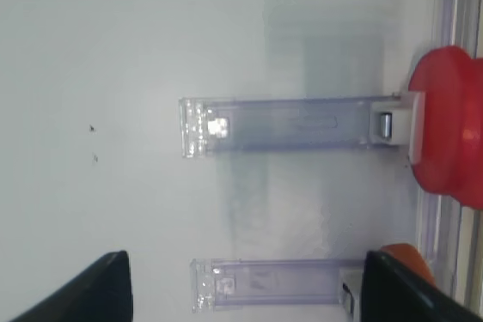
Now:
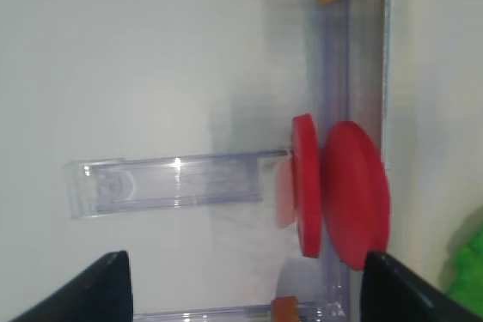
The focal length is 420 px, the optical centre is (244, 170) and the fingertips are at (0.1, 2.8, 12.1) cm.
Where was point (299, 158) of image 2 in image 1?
[450, 91]
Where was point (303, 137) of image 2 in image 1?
[459, 68]
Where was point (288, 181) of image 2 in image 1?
[422, 118]
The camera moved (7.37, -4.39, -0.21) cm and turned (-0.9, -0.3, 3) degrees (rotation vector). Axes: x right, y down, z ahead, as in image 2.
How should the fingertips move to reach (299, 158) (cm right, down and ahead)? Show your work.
Same point in image 1: (450, 91)
Lens distortion: small
Corrected for the turn = (450, 91) rotated by (0.9, 0.3, -3) degrees = (449, 73)
Disparity in x = 449 − 299 = 150 px
Pixels from centre = 449 − 244 = 205 px
Depth = (focal length × move right − pixels from centre × move ahead) / disparity = (420 × 7.37 − 205 × (-0.21)) / 150 = (3095.4 − (-43.05)) / 150 = 3138.45 / 150 = 20.9 cm
Right of the camera = (x − centre x) × depth / focal length = (299 − 244) × 20.9 / 420 = 2.7 cm
Down from the camera = (y − centre y) × depth / focal length = (158 − 170) × 20.9 / 420 = -0.6 cm
Offset = (right, down, depth) − fingertips = (2.7, -0.6, 20.9) − (0.1, 2.8, 12.1) = (2.6, -3.4, 8.8) cm
Between the fingers? no
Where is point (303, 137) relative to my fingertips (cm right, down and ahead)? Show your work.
Same point in image 1: (459, 68)
Lens distortion: small
Corrected for the turn = (459, 68) rotated by (0.9, 0.3, -3) degrees = (457, 49)
Disparity in x = 457 − 303 = 154 px
Pixels from centre = 457 − 244 = 213 px
Depth = (focal length × move right − pixels from centre × move ahead) / disparity = (420 × 7.37 − 213 × (-0.21)) / 154 = (3095.4 − (-44.73)) / 154 = 3140.13 / 154 = 20.4 cm
Right of the camera = (x − centre x) × depth / focal length = (303 − 244) × 20.4 / 420 = 2.9 cm
Down from the camera = (y − centre y) × depth / focal length = (137 − 170) × 20.4 / 420 = -1.6 cm
Offset = (right, down, depth) − fingertips = (2.9, -1.6, 20.4) − (0.1, 2.8, 12.1) = (2.8, -4.4, 8.3) cm
Between the fingers? no
